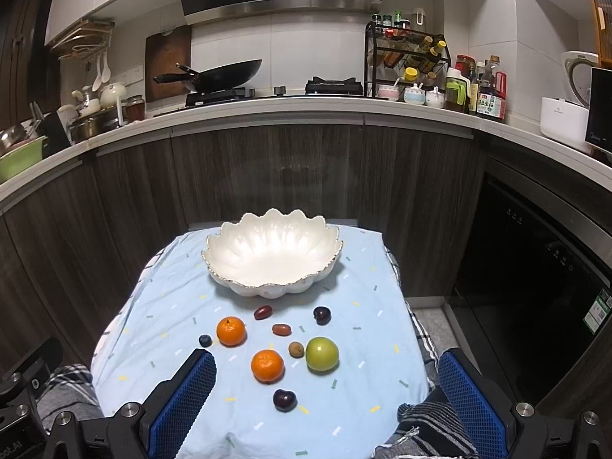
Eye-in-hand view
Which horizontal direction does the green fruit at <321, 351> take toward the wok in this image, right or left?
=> Left
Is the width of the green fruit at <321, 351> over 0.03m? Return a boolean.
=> True
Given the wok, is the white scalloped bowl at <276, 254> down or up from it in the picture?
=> Down
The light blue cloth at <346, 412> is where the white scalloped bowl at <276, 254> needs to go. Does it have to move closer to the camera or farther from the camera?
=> Closer
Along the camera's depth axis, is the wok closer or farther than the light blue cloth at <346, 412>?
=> Farther
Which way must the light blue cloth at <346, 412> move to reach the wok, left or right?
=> Left
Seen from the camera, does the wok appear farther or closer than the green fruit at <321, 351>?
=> Farther
